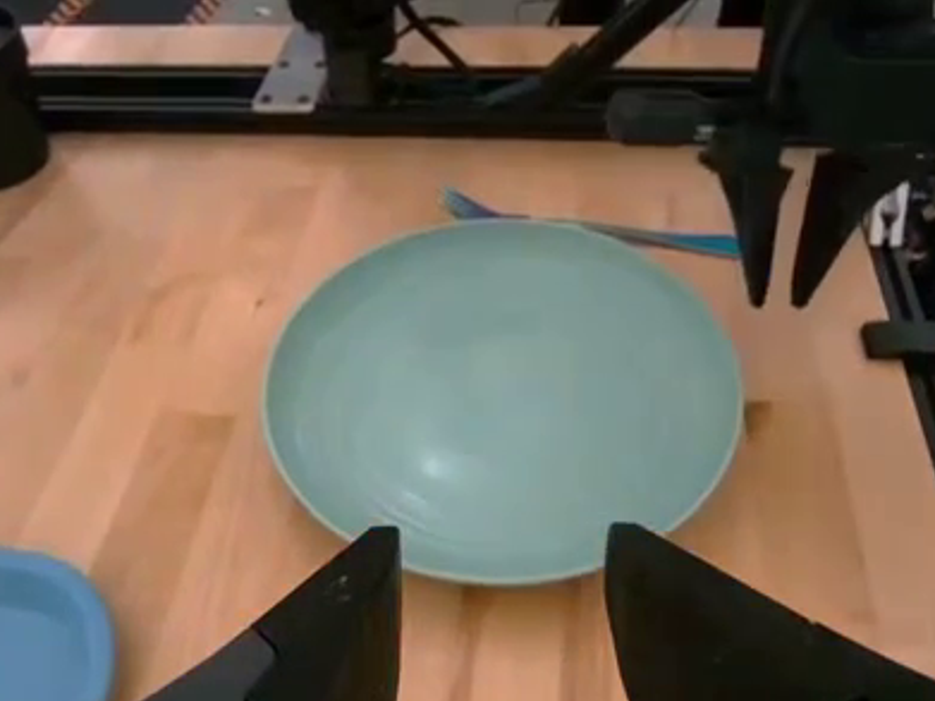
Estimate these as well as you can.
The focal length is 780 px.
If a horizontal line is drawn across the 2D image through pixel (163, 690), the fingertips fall above it.
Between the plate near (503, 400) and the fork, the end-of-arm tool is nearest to the plate.
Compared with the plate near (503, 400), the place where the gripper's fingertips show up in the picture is lower.
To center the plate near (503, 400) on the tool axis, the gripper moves 2.8 cm to the right and 7.4 cm down.
